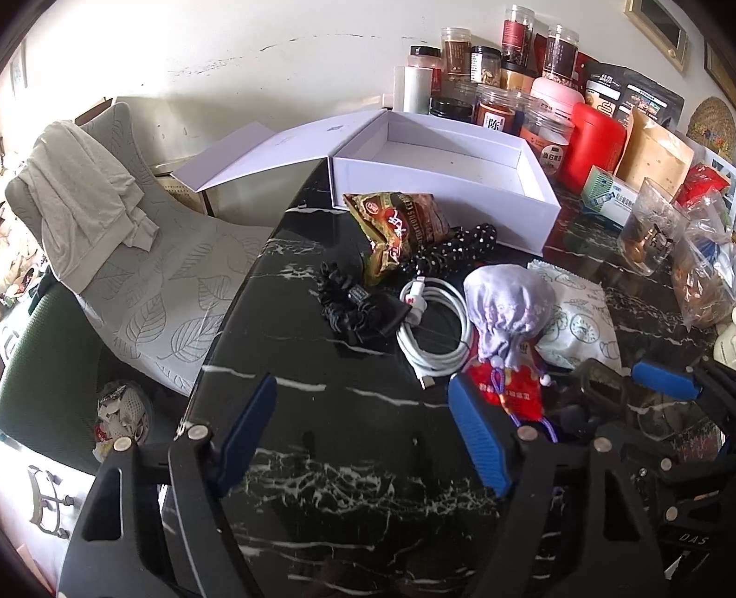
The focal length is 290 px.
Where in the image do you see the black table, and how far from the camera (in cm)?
(322, 484), 13.2 cm

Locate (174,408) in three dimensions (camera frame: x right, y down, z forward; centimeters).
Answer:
(-59.5, 34.0, 68.3)

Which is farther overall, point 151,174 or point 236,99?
point 151,174

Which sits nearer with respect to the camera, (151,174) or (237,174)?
(237,174)

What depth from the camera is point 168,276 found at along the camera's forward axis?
0.579 m

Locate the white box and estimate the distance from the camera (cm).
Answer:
(442, 201), 24.7 cm

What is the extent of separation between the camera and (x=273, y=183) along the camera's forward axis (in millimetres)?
713

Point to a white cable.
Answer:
(438, 322)

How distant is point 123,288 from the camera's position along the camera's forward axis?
498 millimetres

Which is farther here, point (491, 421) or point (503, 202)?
point (503, 202)

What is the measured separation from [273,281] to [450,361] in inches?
5.90

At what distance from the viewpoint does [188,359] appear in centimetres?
47.6

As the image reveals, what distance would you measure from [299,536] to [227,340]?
5.55 inches

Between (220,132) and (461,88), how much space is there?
1.999 feet

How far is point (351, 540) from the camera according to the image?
111 mm

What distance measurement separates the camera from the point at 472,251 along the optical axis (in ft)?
0.741

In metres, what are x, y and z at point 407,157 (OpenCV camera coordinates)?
(0.058, -0.205, 0.375)

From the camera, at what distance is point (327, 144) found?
273 millimetres

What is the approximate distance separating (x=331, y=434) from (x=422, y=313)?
0.100 m

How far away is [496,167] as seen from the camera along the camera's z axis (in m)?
0.374
